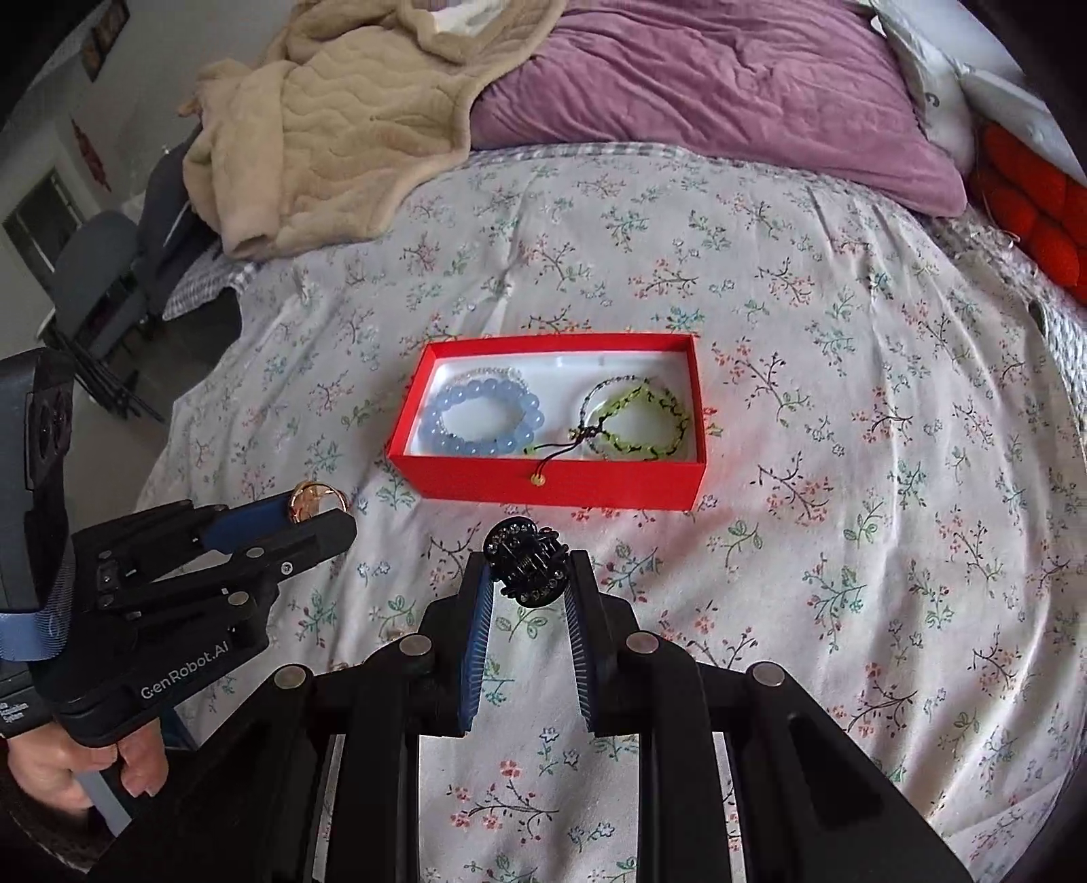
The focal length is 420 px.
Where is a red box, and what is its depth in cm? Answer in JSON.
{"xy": [484, 479], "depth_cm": 24.3}
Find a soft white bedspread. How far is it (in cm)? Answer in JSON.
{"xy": [884, 534], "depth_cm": 19.1}
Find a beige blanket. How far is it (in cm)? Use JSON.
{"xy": [307, 154], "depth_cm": 53.4}
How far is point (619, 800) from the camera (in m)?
0.157
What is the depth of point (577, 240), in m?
0.365
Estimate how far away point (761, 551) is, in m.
0.208
